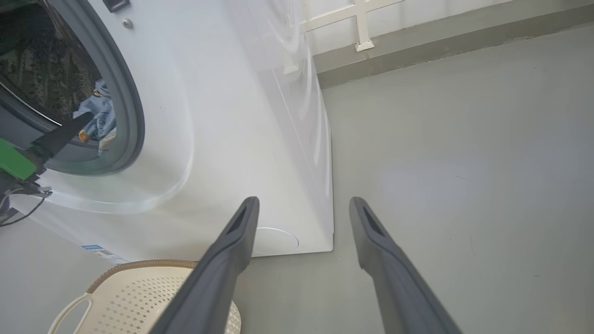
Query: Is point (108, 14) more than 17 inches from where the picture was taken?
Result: nope
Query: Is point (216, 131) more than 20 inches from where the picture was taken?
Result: nope
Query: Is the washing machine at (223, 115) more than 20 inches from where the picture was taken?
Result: nope
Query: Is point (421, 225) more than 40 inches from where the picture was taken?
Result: nope
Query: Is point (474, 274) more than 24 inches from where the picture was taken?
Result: nope
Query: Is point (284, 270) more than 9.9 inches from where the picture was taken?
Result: yep
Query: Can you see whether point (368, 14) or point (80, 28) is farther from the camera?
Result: point (368, 14)
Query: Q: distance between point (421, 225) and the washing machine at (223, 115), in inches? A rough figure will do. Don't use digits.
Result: fifteen inches
